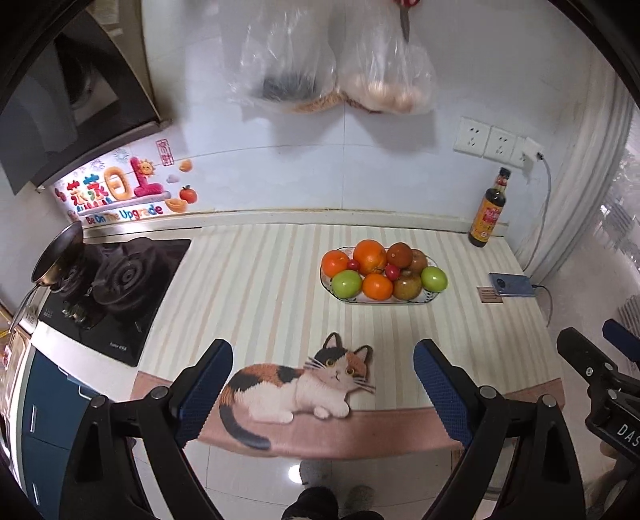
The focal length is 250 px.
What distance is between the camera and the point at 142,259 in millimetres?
564

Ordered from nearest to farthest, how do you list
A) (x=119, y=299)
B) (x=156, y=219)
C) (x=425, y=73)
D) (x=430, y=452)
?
(x=425, y=73), (x=430, y=452), (x=119, y=299), (x=156, y=219)

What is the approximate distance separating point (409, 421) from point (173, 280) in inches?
24.40

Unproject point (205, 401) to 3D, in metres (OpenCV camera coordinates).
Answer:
(-0.047, 0.052, 0.082)

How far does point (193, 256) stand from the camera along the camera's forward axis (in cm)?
60.9

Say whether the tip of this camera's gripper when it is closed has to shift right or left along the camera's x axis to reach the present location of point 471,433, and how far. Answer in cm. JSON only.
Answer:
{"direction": "right", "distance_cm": 4.9}

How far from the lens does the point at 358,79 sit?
0.320 m

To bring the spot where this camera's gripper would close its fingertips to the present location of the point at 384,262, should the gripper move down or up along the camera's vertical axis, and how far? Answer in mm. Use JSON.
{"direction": "up", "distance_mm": 56}

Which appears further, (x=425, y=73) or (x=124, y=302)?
(x=124, y=302)

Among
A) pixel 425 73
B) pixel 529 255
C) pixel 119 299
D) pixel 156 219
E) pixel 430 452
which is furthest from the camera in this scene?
pixel 156 219

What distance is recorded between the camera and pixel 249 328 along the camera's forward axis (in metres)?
0.473

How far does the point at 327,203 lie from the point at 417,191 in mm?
243

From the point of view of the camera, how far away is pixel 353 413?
365mm

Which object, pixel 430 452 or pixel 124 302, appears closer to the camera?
pixel 430 452

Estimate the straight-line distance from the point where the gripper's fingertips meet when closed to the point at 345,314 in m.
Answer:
0.369

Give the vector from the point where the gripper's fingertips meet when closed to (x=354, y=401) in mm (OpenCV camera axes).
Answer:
(55, 187, 247)

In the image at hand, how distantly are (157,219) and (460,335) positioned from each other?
0.925 m

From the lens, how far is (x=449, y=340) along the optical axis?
1.451ft

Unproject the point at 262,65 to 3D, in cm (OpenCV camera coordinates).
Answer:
(-9.2, -32.1, 27.2)

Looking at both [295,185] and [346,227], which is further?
[346,227]

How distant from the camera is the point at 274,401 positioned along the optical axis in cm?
38.0

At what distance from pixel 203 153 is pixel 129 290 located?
1.328 ft

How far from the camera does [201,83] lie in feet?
1.212

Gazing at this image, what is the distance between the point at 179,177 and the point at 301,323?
0.518m

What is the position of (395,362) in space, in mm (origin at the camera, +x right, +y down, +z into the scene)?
(137, 167, 421)

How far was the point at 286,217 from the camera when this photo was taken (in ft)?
2.176

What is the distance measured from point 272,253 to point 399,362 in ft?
1.286
